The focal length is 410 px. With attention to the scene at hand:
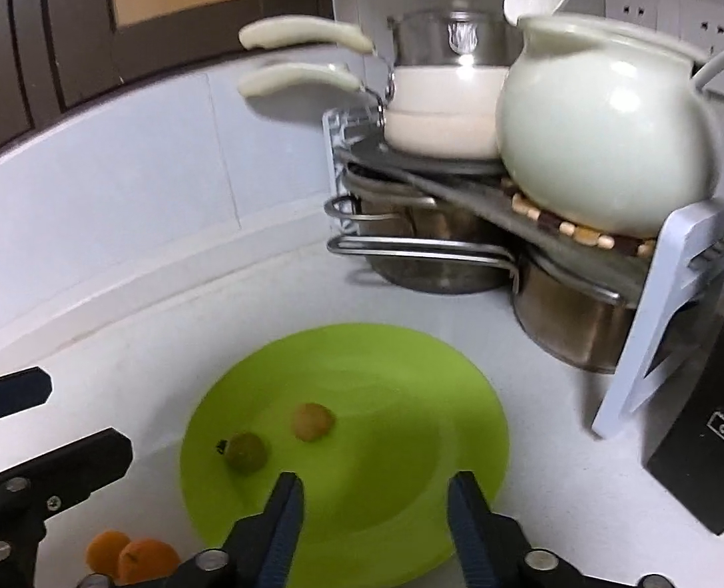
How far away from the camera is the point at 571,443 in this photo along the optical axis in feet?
0.795

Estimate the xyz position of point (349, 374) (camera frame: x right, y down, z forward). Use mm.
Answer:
(-10, 62, 314)

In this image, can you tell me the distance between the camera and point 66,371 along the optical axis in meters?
0.370

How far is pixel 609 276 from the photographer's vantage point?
0.640 feet

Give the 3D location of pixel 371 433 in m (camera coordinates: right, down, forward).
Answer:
(0.006, 0.094, 0.265)

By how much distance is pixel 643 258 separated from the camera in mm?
199

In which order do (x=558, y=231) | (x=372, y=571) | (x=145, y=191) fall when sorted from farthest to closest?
(x=145, y=191) → (x=558, y=231) → (x=372, y=571)

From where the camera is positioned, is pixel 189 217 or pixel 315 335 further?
pixel 189 217

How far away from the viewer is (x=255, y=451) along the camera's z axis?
240 millimetres

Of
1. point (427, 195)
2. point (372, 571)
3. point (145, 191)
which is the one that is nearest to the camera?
point (372, 571)

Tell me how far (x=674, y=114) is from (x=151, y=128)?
453 mm

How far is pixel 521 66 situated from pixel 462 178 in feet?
0.381

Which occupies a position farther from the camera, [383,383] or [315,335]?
[315,335]

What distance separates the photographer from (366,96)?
47.3cm

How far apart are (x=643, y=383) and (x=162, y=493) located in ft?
1.169

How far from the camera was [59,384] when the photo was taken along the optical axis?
35.4cm

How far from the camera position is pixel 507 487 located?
0.223 meters

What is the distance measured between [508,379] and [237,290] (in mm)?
308

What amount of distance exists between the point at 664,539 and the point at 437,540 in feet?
0.495

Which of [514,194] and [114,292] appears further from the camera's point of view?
[114,292]

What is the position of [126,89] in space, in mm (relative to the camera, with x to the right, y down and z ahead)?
(-276, -258, 389)

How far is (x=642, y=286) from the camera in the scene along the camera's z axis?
0.177 meters

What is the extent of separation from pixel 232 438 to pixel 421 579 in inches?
5.72
